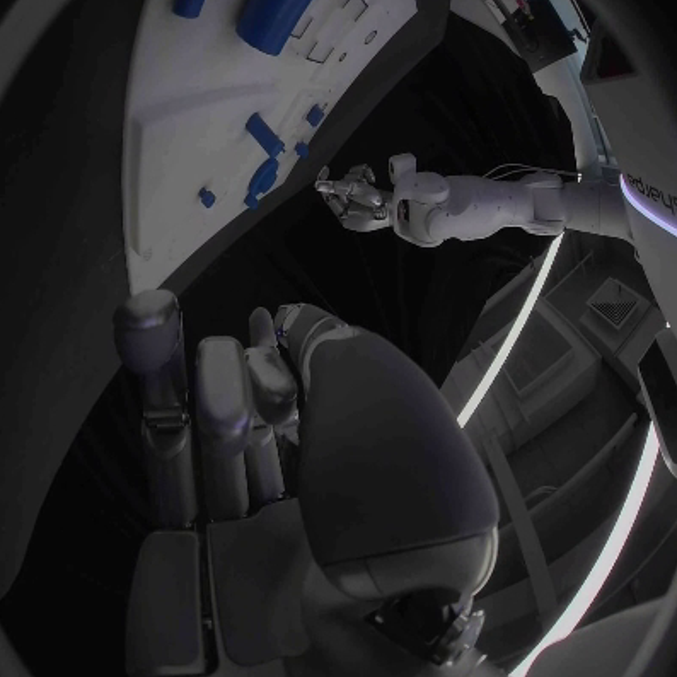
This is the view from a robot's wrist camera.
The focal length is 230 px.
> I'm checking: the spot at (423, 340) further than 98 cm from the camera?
Yep
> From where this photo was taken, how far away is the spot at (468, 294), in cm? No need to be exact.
The distance from the camera to the spot at (468, 294) is 126 cm.
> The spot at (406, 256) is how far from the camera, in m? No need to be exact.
Measured from the camera, the spot at (406, 256) is 1.02 m away.
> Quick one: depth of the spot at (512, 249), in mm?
The estimated depth of the spot at (512, 249) from the camera is 1207 mm.
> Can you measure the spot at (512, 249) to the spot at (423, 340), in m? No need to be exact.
Going straight from the spot at (512, 249) to the spot at (423, 340) covers 0.79 m.
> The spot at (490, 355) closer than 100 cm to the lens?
Nope
